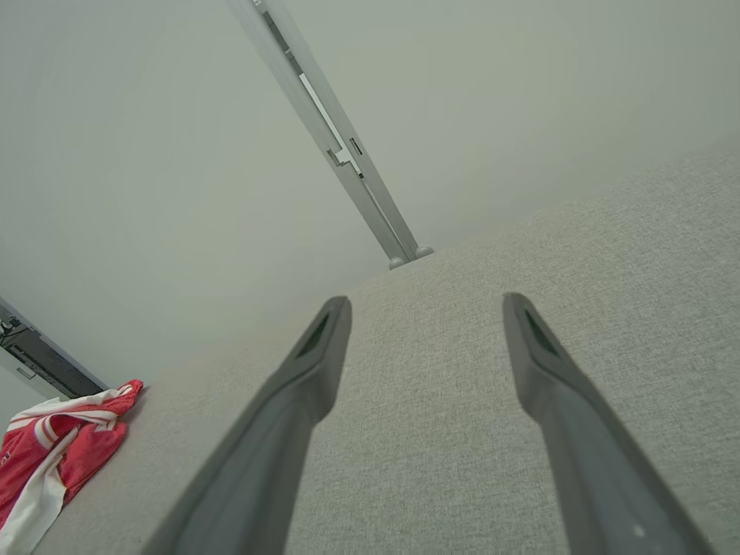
The spot at pixel (x=311, y=160) from the spot at pixel (x=523, y=459), distance (inches)?
26.5 in
The spot at pixel (x=221, y=388) from the spot at pixel (x=79, y=529), distance (inches)?
7.1 in
The spot at pixel (x=555, y=197) from the spot at pixel (x=333, y=512), distance (inches)?
26.6 in
From the camera's point of view, is the spot at pixel (x=523, y=459) or the spot at pixel (x=555, y=197) farther away?
The spot at pixel (x=555, y=197)
Is the spot at pixel (x=79, y=529) out past 30 in from the camera? (yes/no)
No
Say which is nearer to the lens: the spot at pixel (x=311, y=160) or the spot at pixel (x=221, y=388).
The spot at pixel (x=221, y=388)
